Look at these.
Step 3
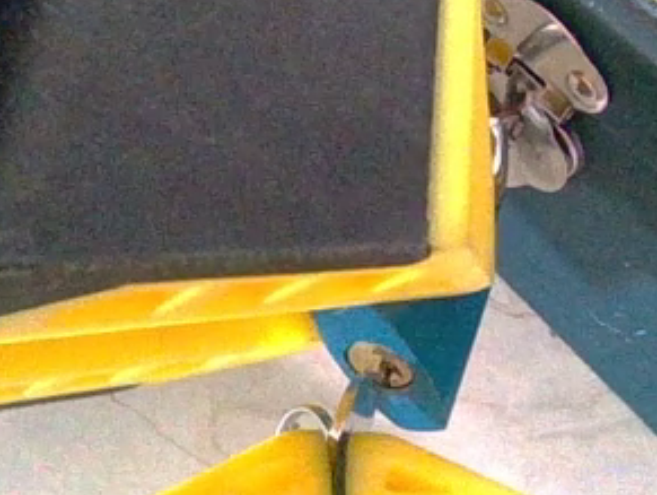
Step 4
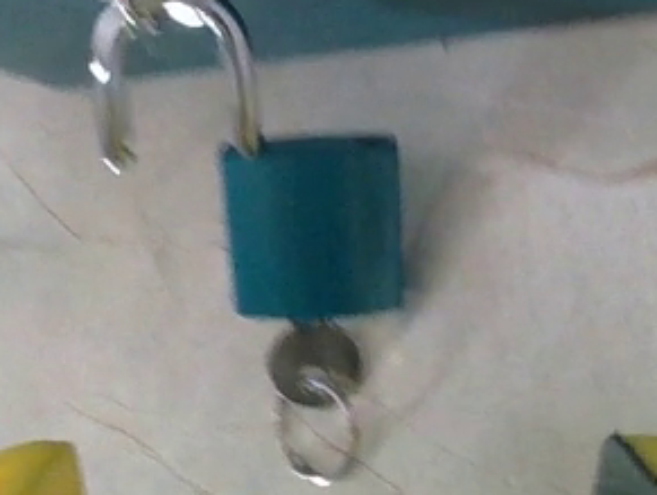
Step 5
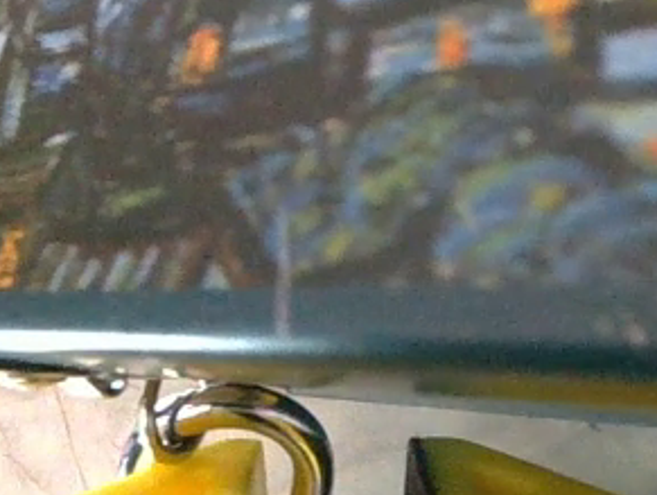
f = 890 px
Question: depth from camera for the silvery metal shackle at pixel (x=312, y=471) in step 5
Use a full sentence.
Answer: The distance from the camera to the silvery metal shackle at pixel (x=312, y=471) in step 5 comes out to 9.2 cm.

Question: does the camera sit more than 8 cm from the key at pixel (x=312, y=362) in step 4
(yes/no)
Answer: Yes

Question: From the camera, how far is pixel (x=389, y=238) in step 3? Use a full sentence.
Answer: Looking through the camera, pixel (x=389, y=238) in step 3 is about 7.3 cm away.

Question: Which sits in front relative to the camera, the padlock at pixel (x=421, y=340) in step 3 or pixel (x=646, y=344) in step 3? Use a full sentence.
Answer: Of the padlock at pixel (x=421, y=340) in step 3 and pixel (x=646, y=344) in step 3, nearest the camera position is the padlock at pixel (x=421, y=340) in step 3.

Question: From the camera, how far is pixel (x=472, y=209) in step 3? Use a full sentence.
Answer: The camera is separated from pixel (x=472, y=209) in step 3 by 7.9 cm.

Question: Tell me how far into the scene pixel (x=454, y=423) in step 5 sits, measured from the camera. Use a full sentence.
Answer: Pixel (x=454, y=423) in step 5 lies at roughly 11.6 cm from the camera.

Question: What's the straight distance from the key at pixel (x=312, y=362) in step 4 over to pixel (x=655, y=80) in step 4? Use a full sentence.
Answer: The 3D distance between the key at pixel (x=312, y=362) in step 4 and pixel (x=655, y=80) in step 4 comes to 6.2 cm.

